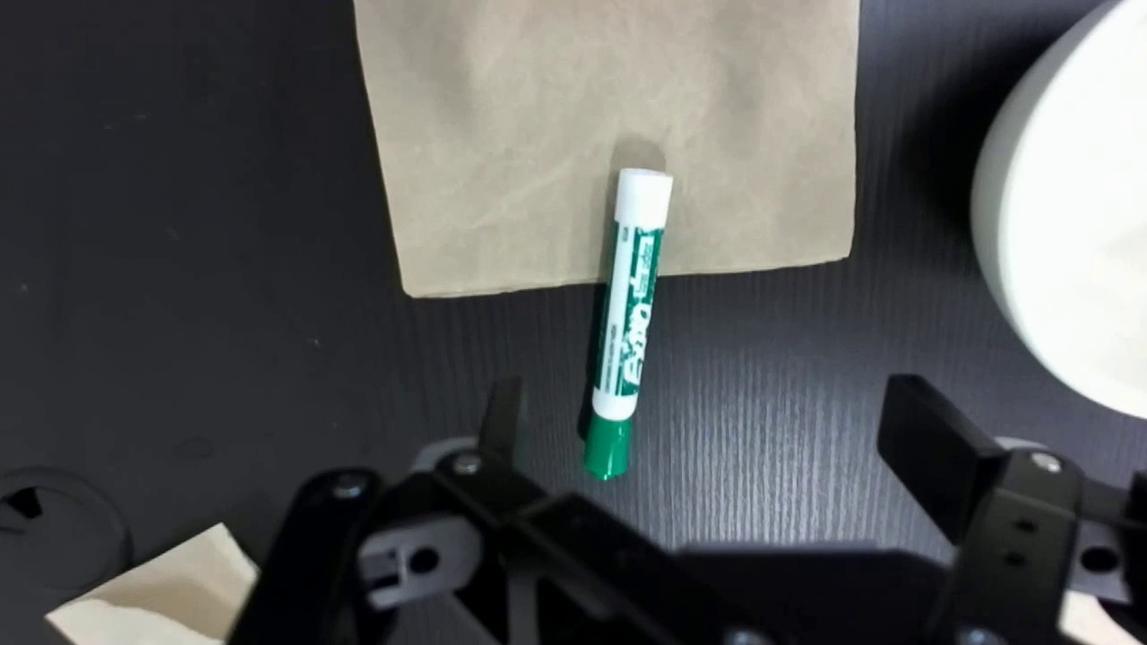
approx. length of the Expo dry-erase marker: 12 cm.
camera range to the tan paper napkin: 23 cm.
point-to-point distance the white bowl near (1016, 206)–the Expo dry-erase marker near (627, 313): 12 cm.
Distance (the black table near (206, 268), the tan paper napkin near (539, 161)): 13 cm.
